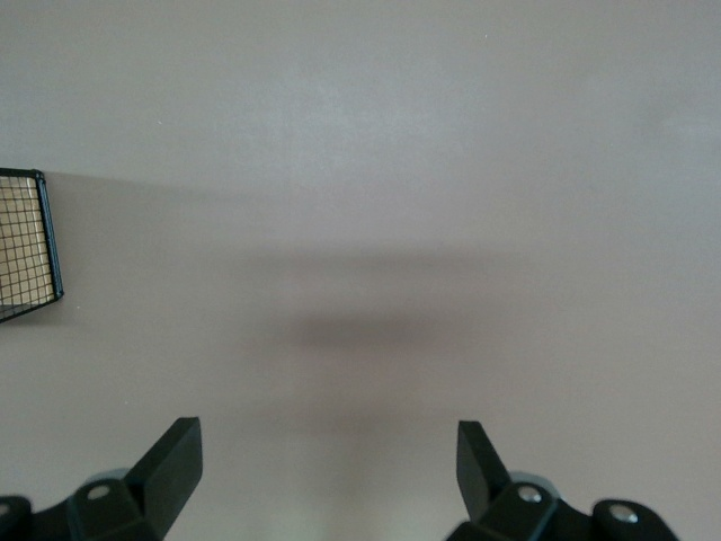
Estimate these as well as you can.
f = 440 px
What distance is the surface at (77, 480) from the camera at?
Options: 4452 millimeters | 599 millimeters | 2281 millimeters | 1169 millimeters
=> 599 millimeters
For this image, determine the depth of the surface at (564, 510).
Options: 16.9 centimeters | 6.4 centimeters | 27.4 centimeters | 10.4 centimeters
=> 10.4 centimeters
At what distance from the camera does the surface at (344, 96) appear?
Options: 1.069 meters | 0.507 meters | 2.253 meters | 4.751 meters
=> 0.507 meters
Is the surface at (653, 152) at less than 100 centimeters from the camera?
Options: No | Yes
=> Yes
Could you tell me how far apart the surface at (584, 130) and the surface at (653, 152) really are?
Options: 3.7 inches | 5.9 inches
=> 3.7 inches
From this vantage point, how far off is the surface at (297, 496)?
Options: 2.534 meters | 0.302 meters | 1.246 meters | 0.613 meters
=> 0.613 meters
